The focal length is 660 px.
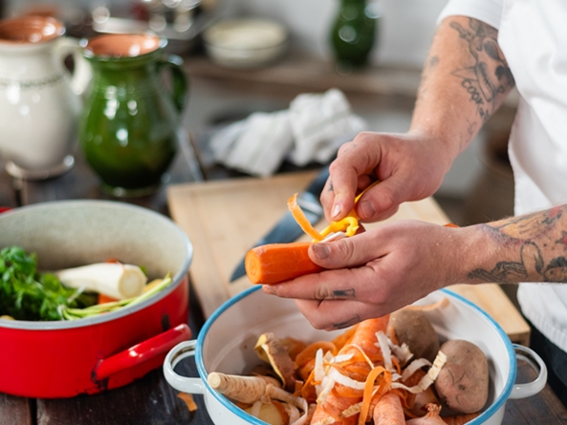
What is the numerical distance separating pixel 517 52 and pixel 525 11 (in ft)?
0.20

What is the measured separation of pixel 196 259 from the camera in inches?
50.2

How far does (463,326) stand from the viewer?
3.03 ft

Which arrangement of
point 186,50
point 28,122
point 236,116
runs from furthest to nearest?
point 186,50 > point 236,116 > point 28,122

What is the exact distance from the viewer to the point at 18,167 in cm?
151

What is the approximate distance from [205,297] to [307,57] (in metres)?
2.29

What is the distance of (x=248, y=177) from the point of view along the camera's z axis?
1.64m

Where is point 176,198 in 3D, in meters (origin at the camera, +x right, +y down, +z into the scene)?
(-0.24, -0.03, 1.47)

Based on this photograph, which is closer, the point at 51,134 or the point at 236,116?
the point at 51,134

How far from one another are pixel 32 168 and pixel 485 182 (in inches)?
74.3

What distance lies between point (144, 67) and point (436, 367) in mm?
862

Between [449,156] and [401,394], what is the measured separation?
42 cm

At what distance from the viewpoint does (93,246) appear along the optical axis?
3.78ft

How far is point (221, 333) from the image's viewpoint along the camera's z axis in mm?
879

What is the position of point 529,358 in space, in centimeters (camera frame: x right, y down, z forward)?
(32, 19, 89)

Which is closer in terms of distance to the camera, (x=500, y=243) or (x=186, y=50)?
(x=500, y=243)

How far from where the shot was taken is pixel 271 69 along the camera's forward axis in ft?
10.1

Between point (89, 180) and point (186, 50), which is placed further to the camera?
point (186, 50)

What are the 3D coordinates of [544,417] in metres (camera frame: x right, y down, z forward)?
(0.35, 0.28, 0.92)

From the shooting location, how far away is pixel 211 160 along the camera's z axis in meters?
1.69

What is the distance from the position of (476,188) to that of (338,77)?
2.57 ft

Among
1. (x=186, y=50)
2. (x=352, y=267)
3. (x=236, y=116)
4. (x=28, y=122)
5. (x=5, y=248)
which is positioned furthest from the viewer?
(x=186, y=50)

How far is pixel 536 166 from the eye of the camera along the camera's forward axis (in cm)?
110
